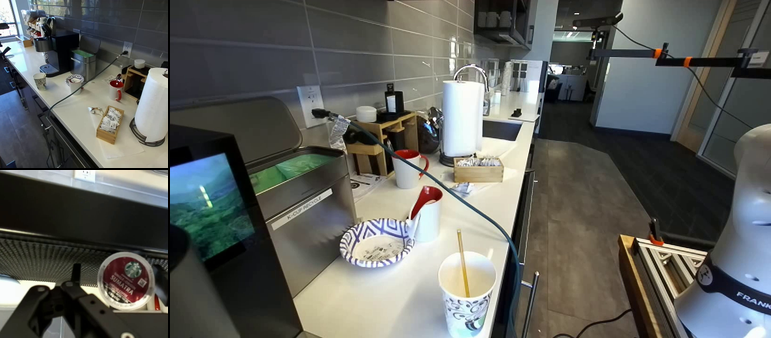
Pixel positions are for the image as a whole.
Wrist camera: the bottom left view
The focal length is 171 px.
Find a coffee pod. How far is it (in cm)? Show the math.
Position in the image: (125, 281)
Edge pixels: (97, 281), (155, 281)
Size in pixels = 155 - 97 = 58 px
True size ≈ 4.9 cm
Depth = focal length × true size / size in pixels = 171 × 4.9 / 58 = 14.4 cm
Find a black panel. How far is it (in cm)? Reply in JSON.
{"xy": [82, 216], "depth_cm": 14.0}
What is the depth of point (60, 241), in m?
0.14
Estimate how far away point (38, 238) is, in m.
0.13
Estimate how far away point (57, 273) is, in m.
0.29
